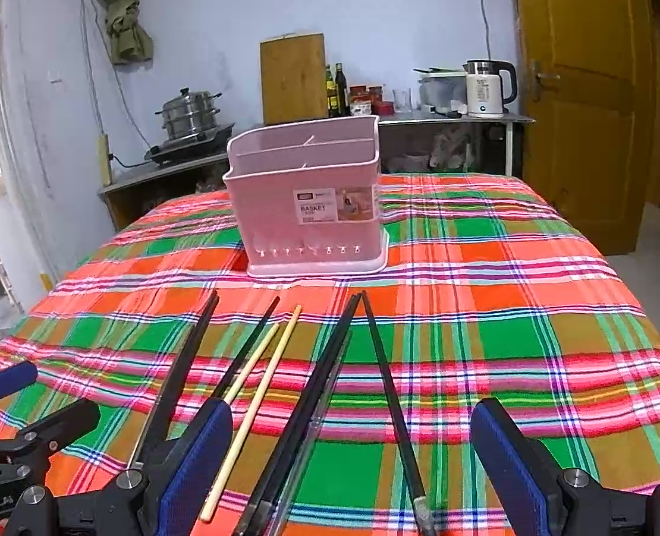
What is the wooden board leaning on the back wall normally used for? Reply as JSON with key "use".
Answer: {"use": "cutting food on"}
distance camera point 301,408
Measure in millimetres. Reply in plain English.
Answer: The depth of point 301,408 is 217 millimetres.
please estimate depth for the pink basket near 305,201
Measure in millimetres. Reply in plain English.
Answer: The estimated depth of the pink basket near 305,201 from the camera is 333 millimetres.
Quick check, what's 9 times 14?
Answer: 126
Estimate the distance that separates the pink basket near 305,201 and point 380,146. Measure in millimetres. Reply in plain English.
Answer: The 3D distance between the pink basket near 305,201 and point 380,146 comes to 1486 millimetres.
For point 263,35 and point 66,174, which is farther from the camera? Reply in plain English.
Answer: Of the two, point 263,35 and point 66,174, the farther is point 263,35.
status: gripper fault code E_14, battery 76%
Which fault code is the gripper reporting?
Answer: E_14
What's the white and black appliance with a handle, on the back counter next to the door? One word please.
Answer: Kettle
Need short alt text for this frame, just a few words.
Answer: Chopsticks and plastic basket on plaid tablecloth
